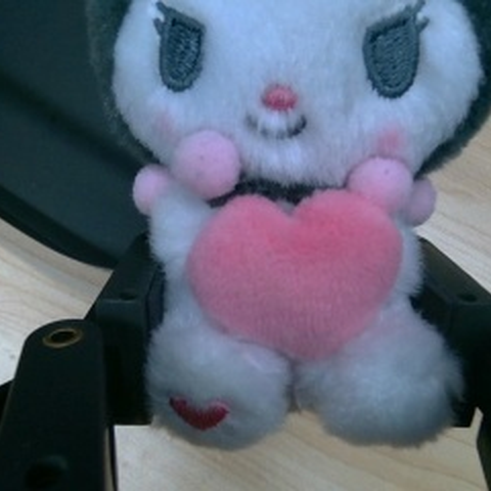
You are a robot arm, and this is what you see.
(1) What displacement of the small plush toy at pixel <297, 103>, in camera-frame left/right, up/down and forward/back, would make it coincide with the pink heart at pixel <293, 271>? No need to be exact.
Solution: Left by 0 in / down by 1 in / back by 0 in
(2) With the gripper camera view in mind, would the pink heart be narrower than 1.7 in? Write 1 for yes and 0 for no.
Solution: 1
